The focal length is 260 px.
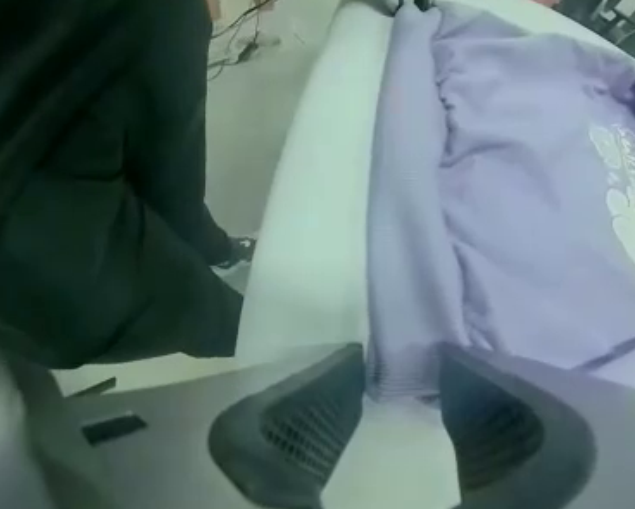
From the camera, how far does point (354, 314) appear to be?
121 millimetres

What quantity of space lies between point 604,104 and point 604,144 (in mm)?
81

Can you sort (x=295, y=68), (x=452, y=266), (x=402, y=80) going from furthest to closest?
(x=295, y=68), (x=402, y=80), (x=452, y=266)

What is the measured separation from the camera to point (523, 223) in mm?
123

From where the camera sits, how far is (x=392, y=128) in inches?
5.58

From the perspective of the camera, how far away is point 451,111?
147mm

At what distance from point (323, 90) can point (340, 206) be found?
9.1cm

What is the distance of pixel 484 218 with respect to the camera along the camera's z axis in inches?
5.01

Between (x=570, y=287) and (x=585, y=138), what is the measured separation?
0.483 ft

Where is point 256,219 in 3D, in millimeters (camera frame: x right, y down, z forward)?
(-257, -140, 1121)

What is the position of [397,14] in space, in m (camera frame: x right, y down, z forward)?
(0.059, -0.223, 0.177)

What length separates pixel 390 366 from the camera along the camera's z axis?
11.2cm

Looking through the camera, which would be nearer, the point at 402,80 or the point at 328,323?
the point at 328,323

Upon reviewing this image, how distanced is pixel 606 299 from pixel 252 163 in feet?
4.139

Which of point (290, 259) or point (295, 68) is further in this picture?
point (295, 68)

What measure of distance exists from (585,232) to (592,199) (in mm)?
35

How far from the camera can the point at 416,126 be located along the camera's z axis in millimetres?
140

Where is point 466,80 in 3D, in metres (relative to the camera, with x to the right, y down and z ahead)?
(0.108, -0.137, 0.152)

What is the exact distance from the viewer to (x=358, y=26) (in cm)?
18.2

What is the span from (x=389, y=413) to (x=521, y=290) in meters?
0.096

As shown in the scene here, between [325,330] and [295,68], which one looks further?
[295,68]

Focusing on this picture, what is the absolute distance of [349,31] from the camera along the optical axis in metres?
0.180

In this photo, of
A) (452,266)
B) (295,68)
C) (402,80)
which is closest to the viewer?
(452,266)
